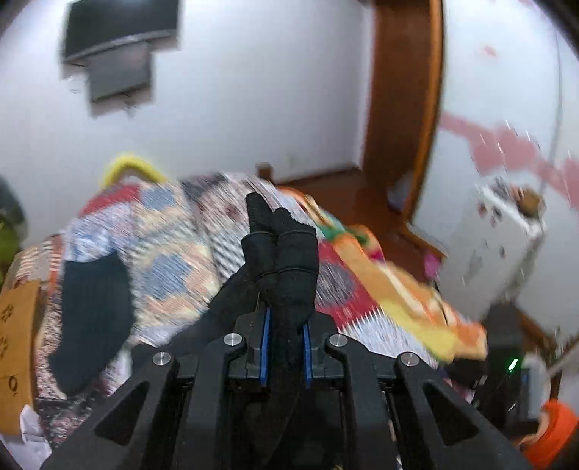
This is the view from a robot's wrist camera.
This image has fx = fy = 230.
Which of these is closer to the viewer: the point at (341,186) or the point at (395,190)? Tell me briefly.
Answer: The point at (395,190), by the look of it.
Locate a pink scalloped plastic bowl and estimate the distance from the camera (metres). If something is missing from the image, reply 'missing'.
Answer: missing
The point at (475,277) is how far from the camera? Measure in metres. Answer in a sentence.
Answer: I'd estimate 0.763 m.
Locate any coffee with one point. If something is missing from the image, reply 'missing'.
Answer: missing
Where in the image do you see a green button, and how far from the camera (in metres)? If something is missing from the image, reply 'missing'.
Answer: missing
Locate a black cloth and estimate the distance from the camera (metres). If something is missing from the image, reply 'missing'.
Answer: (93,314), 0.325 m
